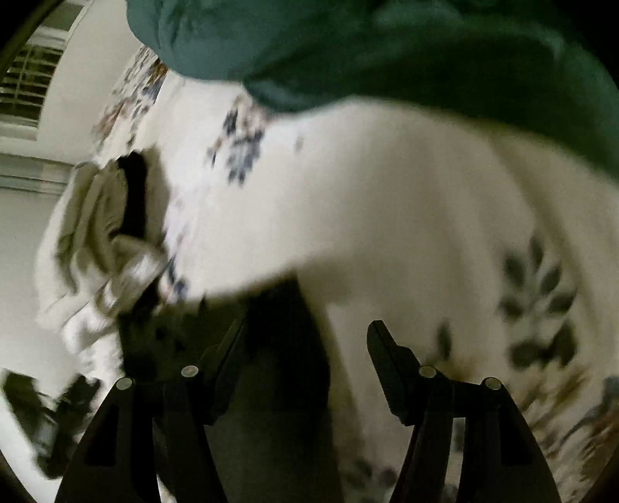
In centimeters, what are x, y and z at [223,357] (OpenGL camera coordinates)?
(-3.2, -3.6, -8.1)

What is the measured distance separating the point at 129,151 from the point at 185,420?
0.510 metres

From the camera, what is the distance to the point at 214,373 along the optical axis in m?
0.071

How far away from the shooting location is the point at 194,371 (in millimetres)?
68

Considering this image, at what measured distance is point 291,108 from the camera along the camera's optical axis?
0.571 ft

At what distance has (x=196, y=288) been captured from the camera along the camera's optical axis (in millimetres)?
210

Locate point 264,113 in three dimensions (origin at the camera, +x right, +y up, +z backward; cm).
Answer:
(-4.1, 13.6, -18.6)

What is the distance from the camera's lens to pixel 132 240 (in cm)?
23.9

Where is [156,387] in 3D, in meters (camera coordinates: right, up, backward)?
(-0.051, -0.042, -0.060)

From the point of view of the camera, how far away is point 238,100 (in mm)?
199

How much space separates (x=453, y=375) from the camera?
0.118 metres

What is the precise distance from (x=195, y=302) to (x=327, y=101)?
0.213 meters

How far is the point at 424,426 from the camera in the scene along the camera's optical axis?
46mm

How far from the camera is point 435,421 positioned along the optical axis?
0.046 meters

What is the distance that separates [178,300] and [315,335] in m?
0.156

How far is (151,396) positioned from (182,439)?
25 millimetres
